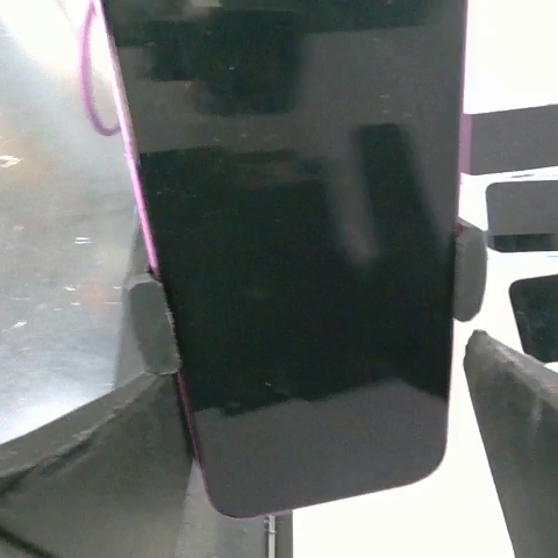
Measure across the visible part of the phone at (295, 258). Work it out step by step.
Actual size ~ 7.6 cm
Edge pixels: (152, 258), (453, 258)
Apparent size = 453 - 152 = 301 px
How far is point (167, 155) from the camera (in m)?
0.111
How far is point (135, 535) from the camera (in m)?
0.107
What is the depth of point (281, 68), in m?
0.109
